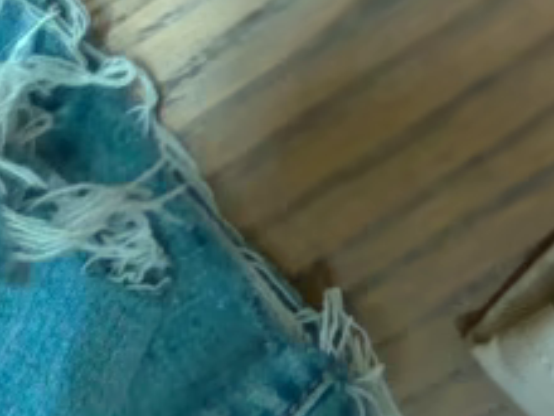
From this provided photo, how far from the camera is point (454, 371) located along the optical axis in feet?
0.52

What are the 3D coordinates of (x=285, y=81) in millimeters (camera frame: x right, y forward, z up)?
(1, 149, 23)

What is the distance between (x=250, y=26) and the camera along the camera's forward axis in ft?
0.48

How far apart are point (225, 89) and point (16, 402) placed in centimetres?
7.3

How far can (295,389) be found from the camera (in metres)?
0.16

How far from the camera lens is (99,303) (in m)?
0.15

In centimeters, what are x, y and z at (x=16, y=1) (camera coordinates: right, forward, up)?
(-4.7, 14.2, 3.8)

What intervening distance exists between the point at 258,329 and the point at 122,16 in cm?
6.3

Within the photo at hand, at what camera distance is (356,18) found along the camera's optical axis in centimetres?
14.7

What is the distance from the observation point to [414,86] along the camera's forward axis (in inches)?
5.87

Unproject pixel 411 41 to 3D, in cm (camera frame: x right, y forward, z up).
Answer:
(2.2, 14.8, 2.9)

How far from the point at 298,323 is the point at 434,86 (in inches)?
1.92

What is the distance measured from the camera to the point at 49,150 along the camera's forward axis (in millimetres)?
149

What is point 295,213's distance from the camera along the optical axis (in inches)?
6.03

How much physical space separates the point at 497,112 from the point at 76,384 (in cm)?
9.1

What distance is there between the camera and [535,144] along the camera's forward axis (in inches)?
5.93

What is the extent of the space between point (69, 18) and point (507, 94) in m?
0.08

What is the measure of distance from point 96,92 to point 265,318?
0.05 meters
